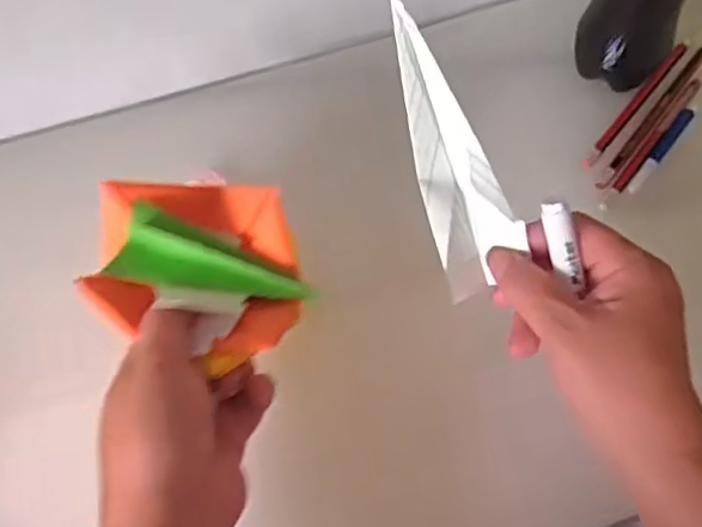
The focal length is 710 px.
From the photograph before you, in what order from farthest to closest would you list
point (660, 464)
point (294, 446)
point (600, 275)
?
point (294, 446) → point (600, 275) → point (660, 464)

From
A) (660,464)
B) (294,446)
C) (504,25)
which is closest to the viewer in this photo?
(660,464)

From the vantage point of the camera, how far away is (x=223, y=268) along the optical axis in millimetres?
338

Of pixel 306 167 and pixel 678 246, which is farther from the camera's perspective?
pixel 678 246

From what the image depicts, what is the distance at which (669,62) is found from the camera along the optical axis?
1.560ft

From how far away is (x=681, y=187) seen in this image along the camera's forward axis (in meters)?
0.542

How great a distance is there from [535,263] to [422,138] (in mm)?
78

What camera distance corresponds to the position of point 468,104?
522mm

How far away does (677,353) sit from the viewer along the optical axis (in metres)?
0.295

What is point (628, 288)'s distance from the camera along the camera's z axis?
0.295m

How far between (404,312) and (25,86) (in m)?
0.272

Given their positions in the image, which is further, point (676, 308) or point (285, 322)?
point (285, 322)

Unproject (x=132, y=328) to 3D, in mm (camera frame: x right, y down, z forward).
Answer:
(-99, 29, 323)

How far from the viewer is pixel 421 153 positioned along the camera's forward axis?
0.332 metres

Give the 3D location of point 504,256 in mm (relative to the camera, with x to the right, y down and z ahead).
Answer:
(71, -3, 331)

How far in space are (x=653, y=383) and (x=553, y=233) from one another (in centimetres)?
7.4

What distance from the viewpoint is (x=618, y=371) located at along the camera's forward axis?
288mm

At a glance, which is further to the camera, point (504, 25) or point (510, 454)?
point (504, 25)

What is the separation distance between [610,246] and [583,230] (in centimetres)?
1.5

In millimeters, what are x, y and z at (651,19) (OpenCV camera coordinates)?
(178, -144, 417)

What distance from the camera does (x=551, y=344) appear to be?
0.300 meters

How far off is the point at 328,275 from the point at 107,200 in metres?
0.141

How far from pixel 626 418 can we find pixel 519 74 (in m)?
0.306
